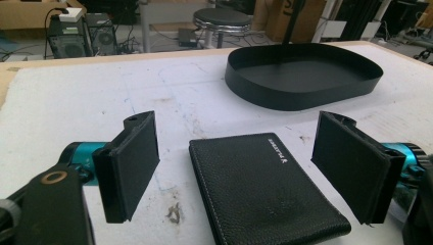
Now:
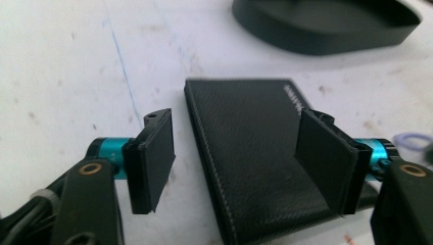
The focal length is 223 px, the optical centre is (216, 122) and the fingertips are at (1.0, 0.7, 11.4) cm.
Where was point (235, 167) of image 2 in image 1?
[229, 206]
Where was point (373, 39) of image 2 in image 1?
[344, 92]
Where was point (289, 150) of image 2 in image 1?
[272, 191]
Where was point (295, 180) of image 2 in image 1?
[278, 214]
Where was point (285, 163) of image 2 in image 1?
[269, 202]
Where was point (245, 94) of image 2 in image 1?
[236, 149]
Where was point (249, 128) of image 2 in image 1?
[240, 175]
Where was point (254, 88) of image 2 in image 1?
[243, 143]
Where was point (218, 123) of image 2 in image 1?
[215, 172]
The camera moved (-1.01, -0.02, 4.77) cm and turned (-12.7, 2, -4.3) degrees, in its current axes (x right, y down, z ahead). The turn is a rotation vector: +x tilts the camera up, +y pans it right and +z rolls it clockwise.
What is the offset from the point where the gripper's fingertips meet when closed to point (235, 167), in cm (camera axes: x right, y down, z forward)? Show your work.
In image 1: (229, 206)
Lens distortion: small
With the camera's turn undone = (229, 206) rotated by (12.7, -2, 4.3) degrees = (216, 153)
Disparity in x = 216 - 235 = -19 px
Pixels from centre = 216 - 216 = 0 px
Depth = (focal length * move right - pixels from centre * move ahead) / disparity = (223 * (-1.01) - 0 * 4.77) / (-19) = (-225.23 - 0) / (-19) = -225.23 / (-19) = 11.9 cm
Right of the camera = (x - centre x) * depth / focal length = (235 - 216) * 11.9 / 223 = 1.0 cm
Down from the camera = (y - centre y) * depth / focal length = (167 - 122) * 11.9 / 223 = 2.4 cm
Offset = (right, down, depth) - fingertips = (1.0, 2.4, 11.9) - (1.0, 0.7, 11.4) = (0.0, 1.7, 0.5) cm
Would the fingertips close on that exact spot? maybe
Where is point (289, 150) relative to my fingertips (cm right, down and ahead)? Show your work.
In image 1: (272, 191)
Lens distortion: small
With the camera's turn undone = (272, 191) rotated by (12.7, -2, 4.3) degrees = (258, 143)
Disparity in x = 258 - 289 = -31 px
Pixels from centre = 258 - 216 = 42 px
Depth = (focal length * move right - pixels from centre * move ahead) / disparity = (223 * (-1.01) - 42 * 4.77) / (-31) = (-225.23 - 200.34) / (-31) = -425.57 / (-31) = 13.7 cm
Right of the camera = (x - centre x) * depth / focal length = (289 - 216) * 13.7 / 223 = 4.5 cm
Down from the camera = (y - centre y) * depth / focal length = (150 - 122) * 13.7 / 223 = 1.7 cm
Offset = (right, down, depth) - fingertips = (4.5, 1.7, 13.7) - (1.0, 0.7, 11.4) = (3.5, 1.0, 2.3) cm
Would the fingertips close on that exact spot? no
